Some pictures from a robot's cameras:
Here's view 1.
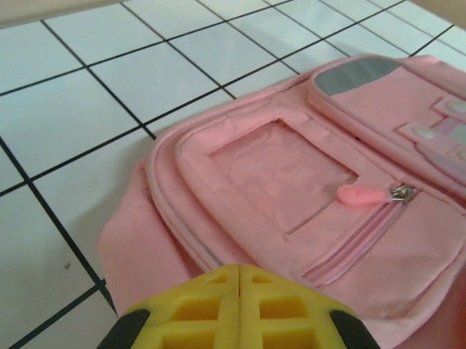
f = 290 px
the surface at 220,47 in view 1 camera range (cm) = 35.4
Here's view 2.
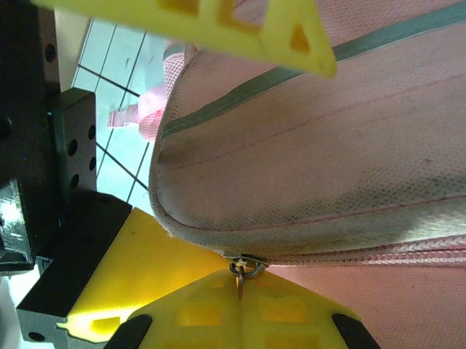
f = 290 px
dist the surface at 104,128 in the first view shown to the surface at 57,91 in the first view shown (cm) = 6.5
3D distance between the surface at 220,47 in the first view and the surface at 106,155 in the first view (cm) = 20.4
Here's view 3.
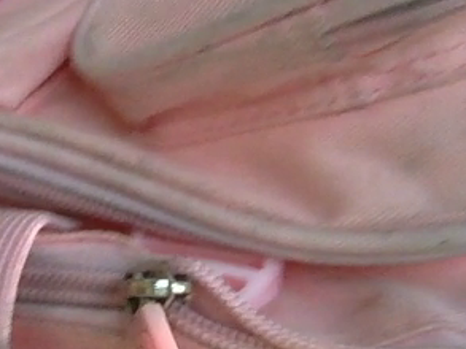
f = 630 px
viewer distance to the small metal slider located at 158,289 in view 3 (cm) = 11.0
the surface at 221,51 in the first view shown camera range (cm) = 34.9
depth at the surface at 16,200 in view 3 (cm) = 13.8
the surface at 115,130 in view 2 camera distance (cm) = 43.1
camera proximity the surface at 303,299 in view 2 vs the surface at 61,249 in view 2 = surface at 303,299 in view 2
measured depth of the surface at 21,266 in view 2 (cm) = 11.5
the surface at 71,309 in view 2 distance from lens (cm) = 9.9
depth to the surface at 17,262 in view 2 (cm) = 11.4
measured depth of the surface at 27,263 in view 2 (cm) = 11.5
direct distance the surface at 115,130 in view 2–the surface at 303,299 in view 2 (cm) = 42.3
